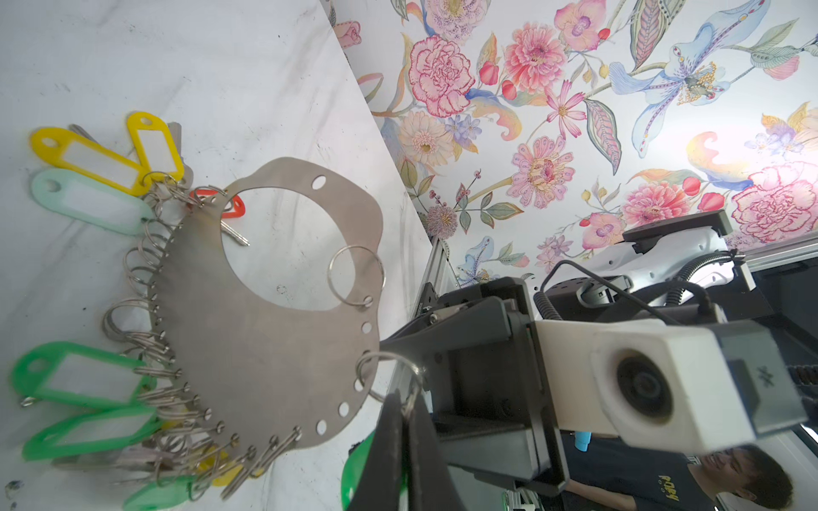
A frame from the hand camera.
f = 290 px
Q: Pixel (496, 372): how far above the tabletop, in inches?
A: around 6.6 inches
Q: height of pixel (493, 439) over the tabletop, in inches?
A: around 6.4 inches
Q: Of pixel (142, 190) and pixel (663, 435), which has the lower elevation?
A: pixel (142, 190)
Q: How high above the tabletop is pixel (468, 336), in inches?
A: around 6.5 inches
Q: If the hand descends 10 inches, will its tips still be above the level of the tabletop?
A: nope
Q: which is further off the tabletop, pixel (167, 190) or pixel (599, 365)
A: pixel (599, 365)
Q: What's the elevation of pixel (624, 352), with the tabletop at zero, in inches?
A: around 8.7 inches
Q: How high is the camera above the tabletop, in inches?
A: around 8.0 inches
